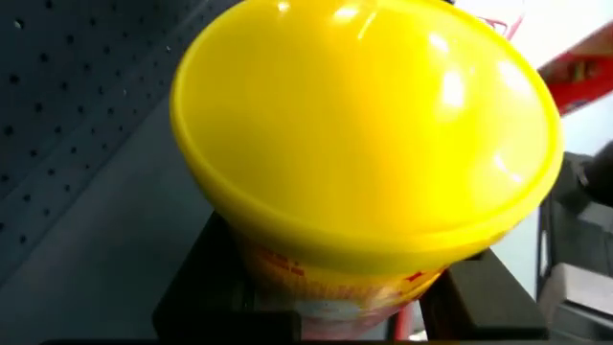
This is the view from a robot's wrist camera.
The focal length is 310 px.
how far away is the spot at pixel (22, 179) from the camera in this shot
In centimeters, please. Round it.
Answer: 22 cm
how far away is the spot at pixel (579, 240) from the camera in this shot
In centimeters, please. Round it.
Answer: 43 cm
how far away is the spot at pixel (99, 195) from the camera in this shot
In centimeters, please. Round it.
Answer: 28 cm
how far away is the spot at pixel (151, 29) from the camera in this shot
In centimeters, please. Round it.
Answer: 31 cm
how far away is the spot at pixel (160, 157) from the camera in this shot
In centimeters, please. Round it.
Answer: 31 cm
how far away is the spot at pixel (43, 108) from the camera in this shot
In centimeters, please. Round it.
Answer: 23 cm
